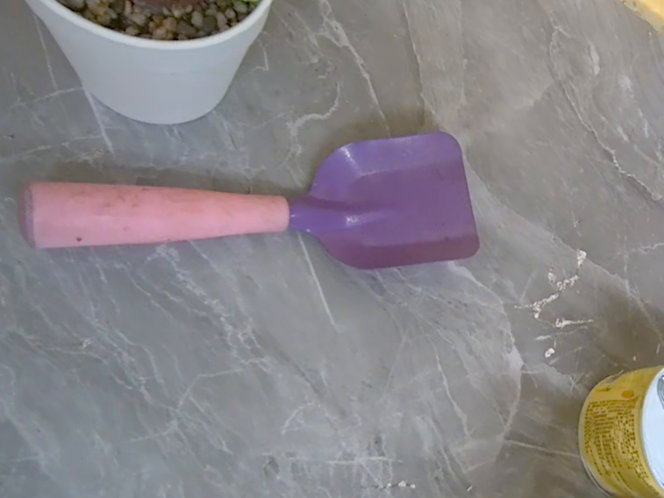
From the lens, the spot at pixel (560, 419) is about 13.2 inches away.
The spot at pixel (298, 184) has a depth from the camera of 13.5 inches.
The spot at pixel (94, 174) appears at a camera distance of 12.7 inches.
